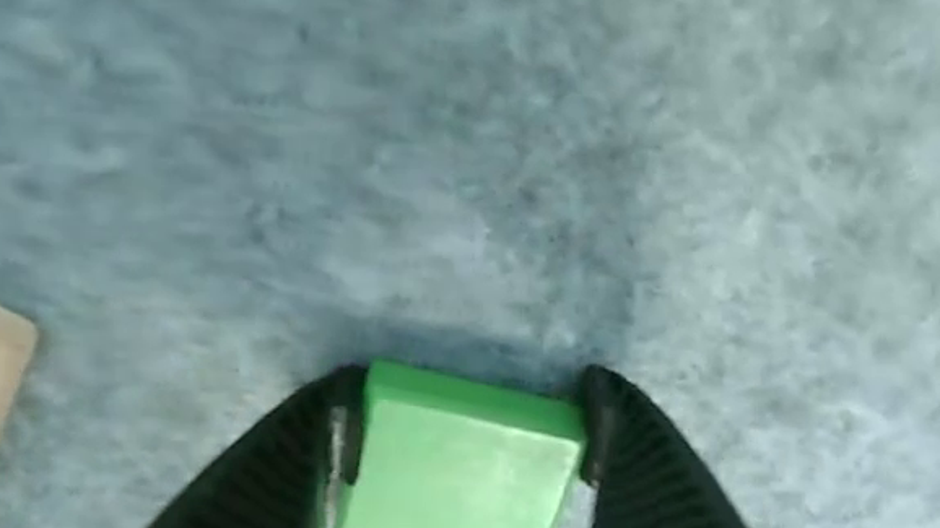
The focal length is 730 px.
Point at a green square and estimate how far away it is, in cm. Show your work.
Location: (456, 496)
Edge pixels: (361, 458), (561, 503)
Span in pixels = √((561 − 361)² + (503 − 458)²) = 205 px
Actual span ≈ 3.0 cm
Depth = focal length × actual span ÷ span in pixels = 730 × 3.0 ÷ 205 = 10.7 cm
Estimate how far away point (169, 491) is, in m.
0.126
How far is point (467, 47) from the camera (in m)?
0.095
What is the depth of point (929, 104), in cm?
9.7
